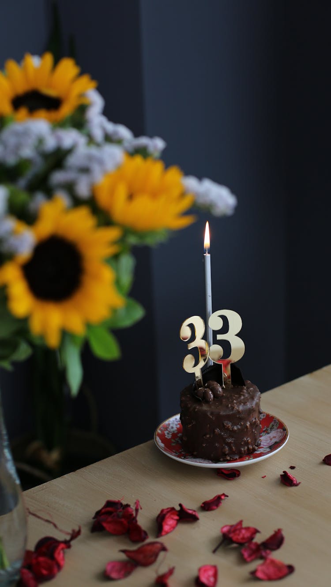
Operator: will need to grip the mini chocolate cake at [220, 417], how wide is it
Roughly is fine.
Robot: 9 centimetres
Operator: Quick one: depth of the lit candle at [208, 285]? Roughly is fine.
Robot: 106 centimetres
Operator: How long is the floral plate at [263, 451] at its longest point? Roughly is fine.
Robot: 15 centimetres
Operator: What's the end-to-end length of the lit candle at [208, 285]? Roughly is fine.
Robot: 16 centimetres
